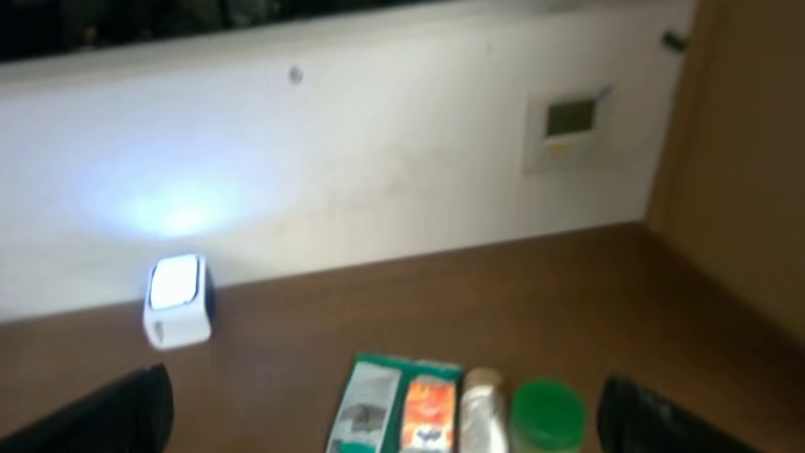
How far forward is the round green plastic bottle, measured from the fingertips along where the gripper points? Use centimetres. Digits only.
Answer:
22.5
To aim at the round green plastic bottle, must I shift up or down in what my camera sees?
Answer:
down
Exercise: find the lateral displacement from the fingertips to the round green plastic bottle. Use centimetres.
Answer:
right 15.9
